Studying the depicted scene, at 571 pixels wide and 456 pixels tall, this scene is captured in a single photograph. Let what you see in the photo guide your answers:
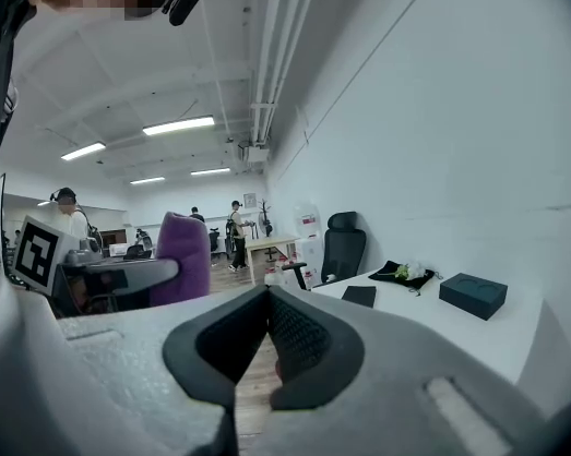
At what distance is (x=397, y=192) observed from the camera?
92.8 cm

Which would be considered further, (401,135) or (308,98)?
(308,98)

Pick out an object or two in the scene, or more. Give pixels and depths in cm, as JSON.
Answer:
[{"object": "notebook", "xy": [359, 296], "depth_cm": 76.2}]

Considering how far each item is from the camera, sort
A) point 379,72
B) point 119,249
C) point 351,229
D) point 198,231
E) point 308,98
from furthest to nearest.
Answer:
point 119,249
point 308,98
point 351,229
point 379,72
point 198,231

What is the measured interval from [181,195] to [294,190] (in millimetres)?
3837

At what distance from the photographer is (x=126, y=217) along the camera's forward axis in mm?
4204

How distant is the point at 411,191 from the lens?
0.831 meters

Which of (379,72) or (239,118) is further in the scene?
(239,118)

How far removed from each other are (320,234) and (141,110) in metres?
3.873

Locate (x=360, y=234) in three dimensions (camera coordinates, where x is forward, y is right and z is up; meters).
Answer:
(1.268, 0.592, -0.055)

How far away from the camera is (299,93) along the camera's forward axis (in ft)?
6.056

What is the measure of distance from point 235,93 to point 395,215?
10.523 ft

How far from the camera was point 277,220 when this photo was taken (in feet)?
14.939

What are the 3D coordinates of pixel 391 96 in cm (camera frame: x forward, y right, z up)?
(72.9, 66.0, 75.9)

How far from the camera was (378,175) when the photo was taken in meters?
1.054

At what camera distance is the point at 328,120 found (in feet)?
4.758

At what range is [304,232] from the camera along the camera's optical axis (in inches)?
85.87

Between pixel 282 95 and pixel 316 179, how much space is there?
1.876 m
